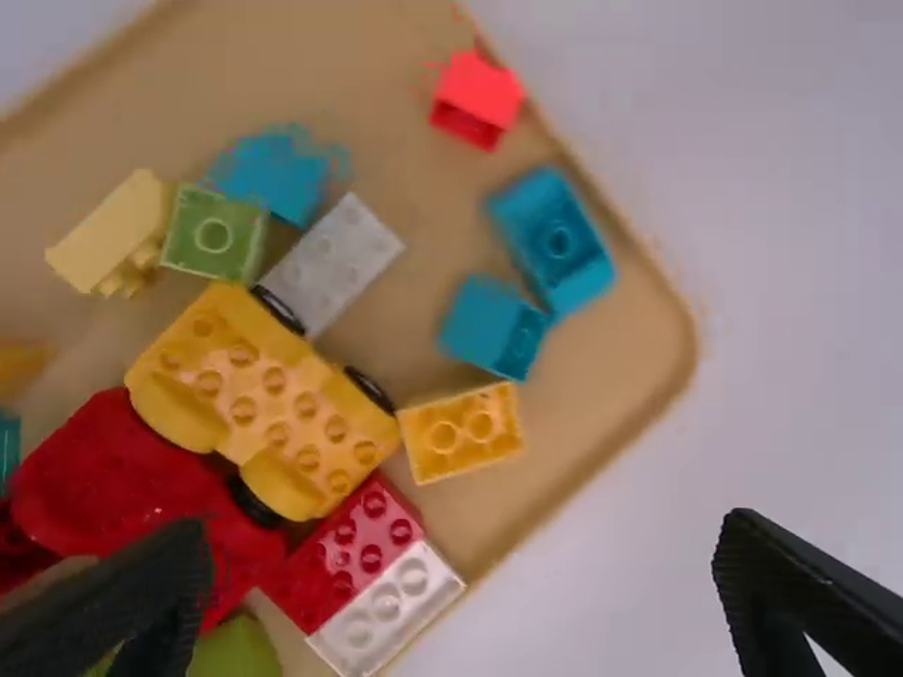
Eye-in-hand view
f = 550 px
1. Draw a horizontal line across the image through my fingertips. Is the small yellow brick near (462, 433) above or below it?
above
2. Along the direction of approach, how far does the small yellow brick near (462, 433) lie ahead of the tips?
~120 mm
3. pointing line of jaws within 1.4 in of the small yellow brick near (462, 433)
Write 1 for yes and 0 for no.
0
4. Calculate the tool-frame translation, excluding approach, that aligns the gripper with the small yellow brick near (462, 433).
1 mm left, 62 mm down
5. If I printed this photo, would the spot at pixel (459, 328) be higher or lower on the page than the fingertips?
higher
